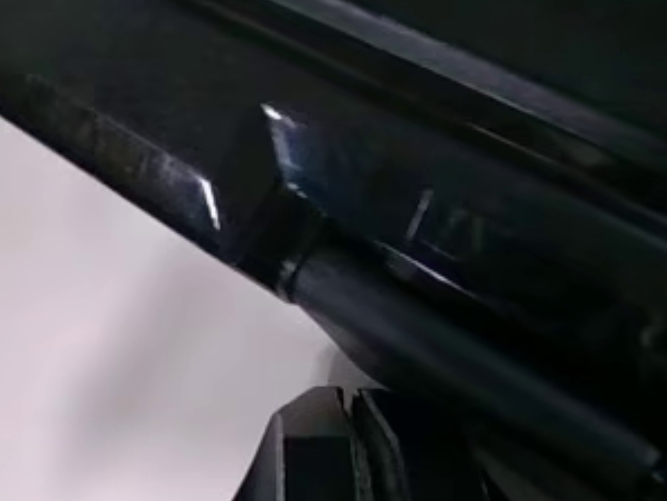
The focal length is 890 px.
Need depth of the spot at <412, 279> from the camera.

7.4 centimeters

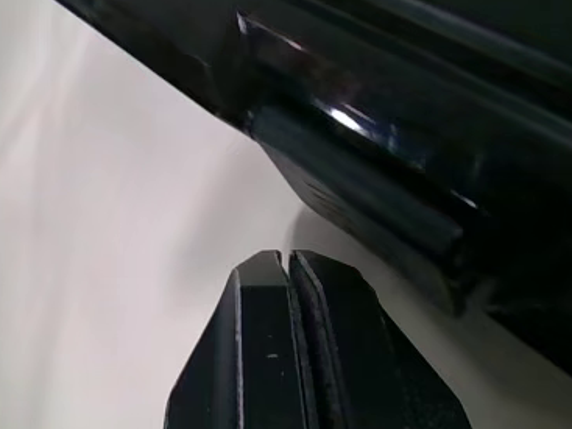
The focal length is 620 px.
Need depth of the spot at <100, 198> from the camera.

14.2 centimeters

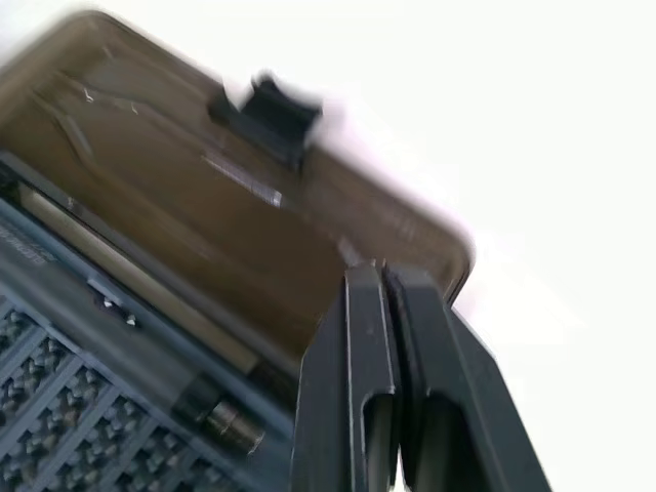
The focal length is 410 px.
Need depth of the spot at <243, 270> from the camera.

16.1 centimeters

